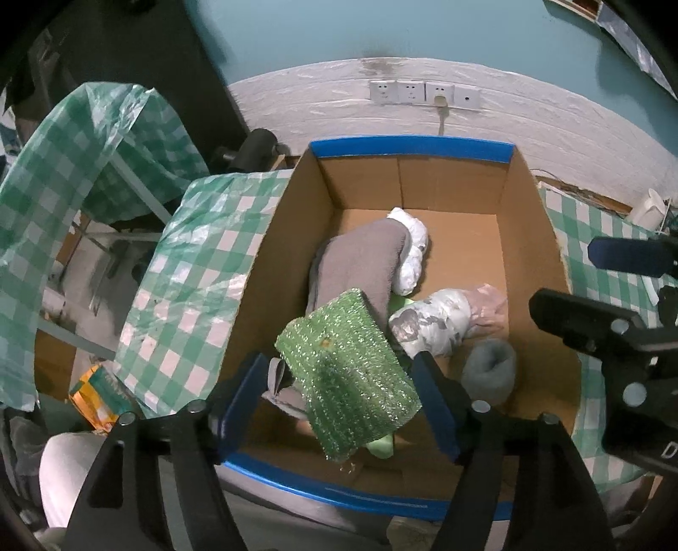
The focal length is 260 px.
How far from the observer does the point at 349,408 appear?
15.1 cm

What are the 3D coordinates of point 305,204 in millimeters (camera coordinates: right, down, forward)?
(-33, -85, 262)

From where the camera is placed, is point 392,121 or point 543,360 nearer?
point 543,360

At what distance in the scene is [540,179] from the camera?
0.69 metres

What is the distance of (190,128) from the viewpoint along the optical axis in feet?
1.99

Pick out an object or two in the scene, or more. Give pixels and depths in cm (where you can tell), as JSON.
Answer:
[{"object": "cardboard box", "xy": [530, 204], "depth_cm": 17.4}, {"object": "brown-grey cloth", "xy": [360, 267], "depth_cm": 22.0}, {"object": "orange packet", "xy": [98, 399]}, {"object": "sparkly green cloth", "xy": [348, 375], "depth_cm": 16.3}]

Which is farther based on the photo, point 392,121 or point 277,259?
point 392,121

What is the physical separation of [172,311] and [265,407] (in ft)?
0.76

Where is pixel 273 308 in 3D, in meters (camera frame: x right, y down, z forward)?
(-0.054, 0.020, 0.217)

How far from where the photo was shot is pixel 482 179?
0.24 m

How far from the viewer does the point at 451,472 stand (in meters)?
0.17

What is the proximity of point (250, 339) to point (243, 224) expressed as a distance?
244mm

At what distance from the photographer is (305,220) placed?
0.26 metres

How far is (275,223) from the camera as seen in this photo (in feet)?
0.69

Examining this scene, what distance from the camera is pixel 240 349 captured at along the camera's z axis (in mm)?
173

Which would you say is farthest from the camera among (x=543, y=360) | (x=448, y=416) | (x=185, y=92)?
(x=185, y=92)

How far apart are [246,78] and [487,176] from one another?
857 millimetres

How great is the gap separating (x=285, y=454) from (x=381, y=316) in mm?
141
